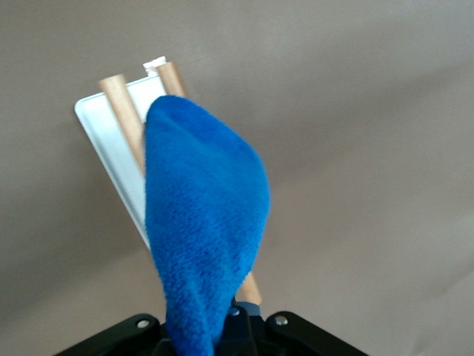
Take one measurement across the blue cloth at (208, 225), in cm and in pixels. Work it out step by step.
Real span ~ 4.7 cm
Endpoints: (146, 225), (264, 225)
Span in pixels = 264 - 146 = 118 px
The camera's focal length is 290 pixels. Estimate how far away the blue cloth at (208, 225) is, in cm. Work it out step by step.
Depth = focal length * real span / span in pixels = 290 * 4.7 / 118 = 11.6 cm
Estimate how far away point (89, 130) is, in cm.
28.4
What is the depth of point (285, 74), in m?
0.36
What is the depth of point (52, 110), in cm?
27.1
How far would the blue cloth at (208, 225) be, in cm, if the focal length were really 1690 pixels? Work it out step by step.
Depth = focal length * real span / span in pixels = 1690 * 4.7 / 118 = 67.3 cm
